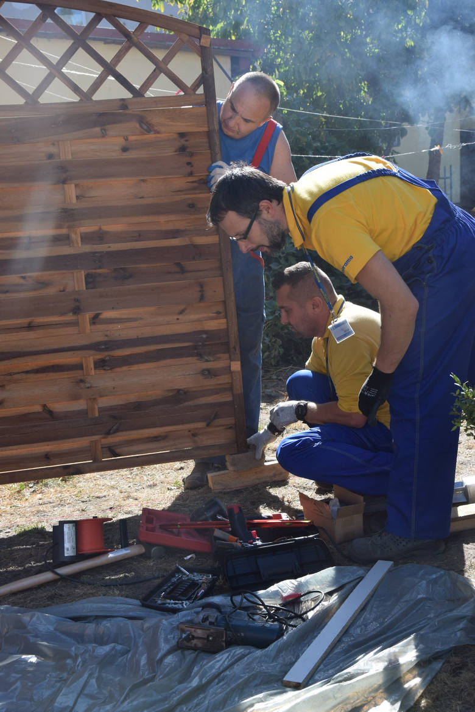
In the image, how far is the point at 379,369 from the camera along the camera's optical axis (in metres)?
2.40

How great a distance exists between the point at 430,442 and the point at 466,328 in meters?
0.47

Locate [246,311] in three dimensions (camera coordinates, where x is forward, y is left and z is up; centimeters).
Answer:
(385, -5, 27)

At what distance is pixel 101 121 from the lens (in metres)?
3.33

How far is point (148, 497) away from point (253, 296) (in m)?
1.39

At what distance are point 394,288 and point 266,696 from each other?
4.27 feet

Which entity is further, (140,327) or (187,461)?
(187,461)

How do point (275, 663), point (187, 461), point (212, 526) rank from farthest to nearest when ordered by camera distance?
1. point (187, 461)
2. point (212, 526)
3. point (275, 663)

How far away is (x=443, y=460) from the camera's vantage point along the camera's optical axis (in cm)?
253

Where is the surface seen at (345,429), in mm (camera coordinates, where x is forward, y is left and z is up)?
(3061, -524, -356)

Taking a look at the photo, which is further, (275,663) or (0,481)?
(0,481)

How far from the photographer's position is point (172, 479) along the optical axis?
418cm

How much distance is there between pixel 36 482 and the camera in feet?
14.1

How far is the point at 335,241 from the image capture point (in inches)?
81.1

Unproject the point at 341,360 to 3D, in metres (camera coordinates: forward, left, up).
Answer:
(3.02, -0.50, -0.02)

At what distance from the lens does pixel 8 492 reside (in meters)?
4.20

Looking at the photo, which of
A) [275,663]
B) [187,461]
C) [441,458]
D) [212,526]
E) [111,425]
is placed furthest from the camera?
[187,461]

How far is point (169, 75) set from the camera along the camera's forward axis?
345 centimetres

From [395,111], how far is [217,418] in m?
9.76

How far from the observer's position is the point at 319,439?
305 cm

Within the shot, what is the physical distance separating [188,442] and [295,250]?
4339mm

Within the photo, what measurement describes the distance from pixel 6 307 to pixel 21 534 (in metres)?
1.22

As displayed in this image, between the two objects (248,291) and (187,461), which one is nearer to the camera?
(248,291)
